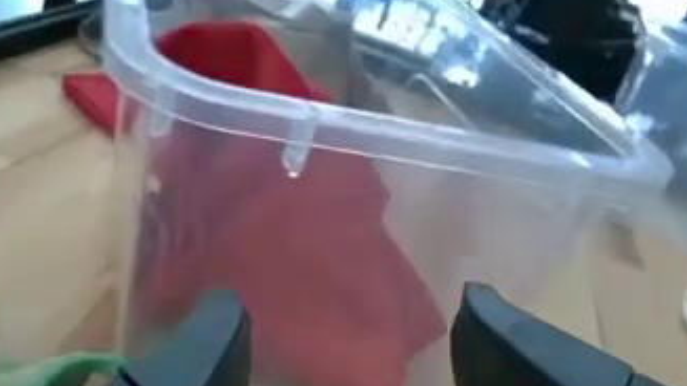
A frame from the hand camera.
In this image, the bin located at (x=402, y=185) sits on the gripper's right.
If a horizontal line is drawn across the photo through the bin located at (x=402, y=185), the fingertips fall below it.
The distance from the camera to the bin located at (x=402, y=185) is 20.5 cm.
